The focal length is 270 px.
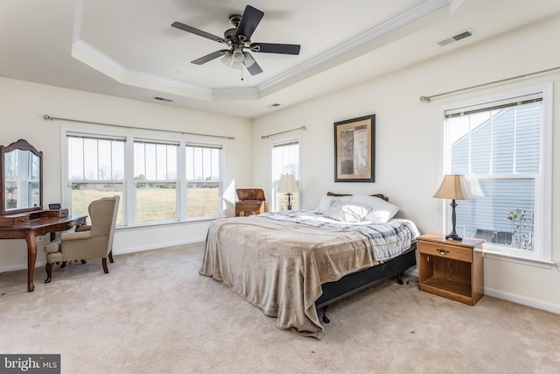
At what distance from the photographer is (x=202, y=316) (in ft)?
8.01

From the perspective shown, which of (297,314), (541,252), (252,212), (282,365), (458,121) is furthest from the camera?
(252,212)

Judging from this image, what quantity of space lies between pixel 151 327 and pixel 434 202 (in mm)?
3268

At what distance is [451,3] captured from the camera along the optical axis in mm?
2432

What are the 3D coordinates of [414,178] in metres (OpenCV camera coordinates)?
(1.72, -0.11, 3.49)

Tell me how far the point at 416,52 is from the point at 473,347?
9.58 ft

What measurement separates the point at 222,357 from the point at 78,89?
14.9ft

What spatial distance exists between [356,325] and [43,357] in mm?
2296

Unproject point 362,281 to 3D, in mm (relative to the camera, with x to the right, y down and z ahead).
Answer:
(799, 913, 2633)

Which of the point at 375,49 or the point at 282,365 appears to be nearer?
the point at 282,365

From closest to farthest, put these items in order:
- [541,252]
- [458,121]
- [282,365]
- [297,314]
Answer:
[282,365], [297,314], [541,252], [458,121]

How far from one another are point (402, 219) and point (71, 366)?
137 inches

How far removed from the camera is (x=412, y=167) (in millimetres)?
3508

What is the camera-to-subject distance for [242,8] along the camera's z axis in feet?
8.69

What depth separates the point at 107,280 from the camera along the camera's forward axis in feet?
11.0

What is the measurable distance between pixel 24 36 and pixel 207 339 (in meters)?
3.39

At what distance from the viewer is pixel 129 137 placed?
4777 millimetres

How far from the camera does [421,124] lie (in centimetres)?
342

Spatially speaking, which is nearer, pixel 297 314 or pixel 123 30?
pixel 297 314

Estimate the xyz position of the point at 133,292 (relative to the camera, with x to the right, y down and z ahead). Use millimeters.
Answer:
(-1603, 1158, 2979)

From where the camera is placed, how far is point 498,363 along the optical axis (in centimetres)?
179

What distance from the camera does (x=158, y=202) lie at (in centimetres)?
516

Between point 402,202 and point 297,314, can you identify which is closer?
point 297,314
